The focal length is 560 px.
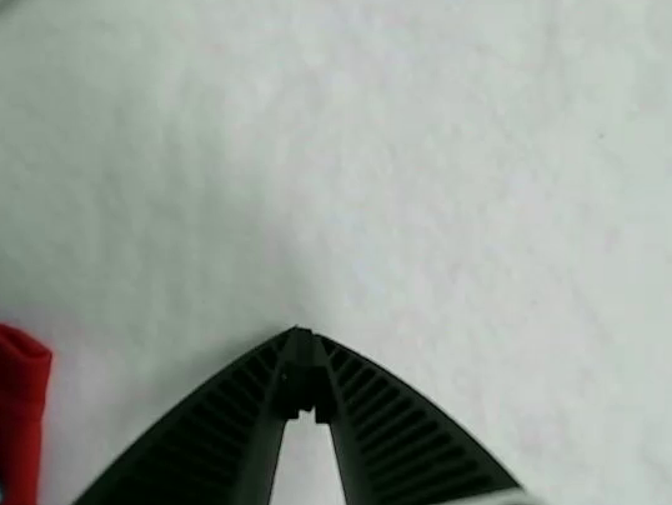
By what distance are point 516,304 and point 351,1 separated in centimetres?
8.8

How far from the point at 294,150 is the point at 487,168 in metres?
0.050

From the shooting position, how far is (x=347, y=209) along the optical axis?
0.482 feet

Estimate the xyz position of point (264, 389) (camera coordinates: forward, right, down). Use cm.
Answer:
(11.0, -1.4, 2.7)

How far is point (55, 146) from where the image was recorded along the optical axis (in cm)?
14.5

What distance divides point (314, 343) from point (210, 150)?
5.6 centimetres

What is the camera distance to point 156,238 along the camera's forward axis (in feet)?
0.485

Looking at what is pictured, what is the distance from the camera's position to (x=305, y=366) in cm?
11.8

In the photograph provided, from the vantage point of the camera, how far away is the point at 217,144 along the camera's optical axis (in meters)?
0.144

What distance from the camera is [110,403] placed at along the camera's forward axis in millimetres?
156

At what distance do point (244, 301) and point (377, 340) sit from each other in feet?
0.122

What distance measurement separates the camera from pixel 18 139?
0.475ft

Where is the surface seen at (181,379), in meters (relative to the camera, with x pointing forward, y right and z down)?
(0.154, -0.042, 0.035)

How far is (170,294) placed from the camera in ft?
0.493

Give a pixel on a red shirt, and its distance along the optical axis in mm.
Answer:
[14, 415], 147 mm
